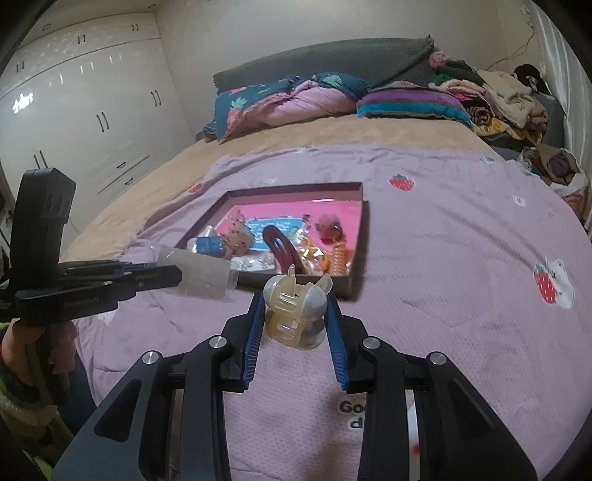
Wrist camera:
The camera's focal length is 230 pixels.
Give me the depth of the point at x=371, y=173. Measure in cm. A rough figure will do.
Around 48 cm.
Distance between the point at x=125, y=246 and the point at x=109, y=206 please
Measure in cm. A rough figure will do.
About 84 cm, straight-line.
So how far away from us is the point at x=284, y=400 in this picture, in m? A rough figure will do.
Estimated at 0.18 m.
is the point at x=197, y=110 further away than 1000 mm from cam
Yes.
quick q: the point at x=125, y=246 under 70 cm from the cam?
Yes.
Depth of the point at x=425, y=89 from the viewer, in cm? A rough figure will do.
The camera is 84 cm from the point at x=425, y=89.
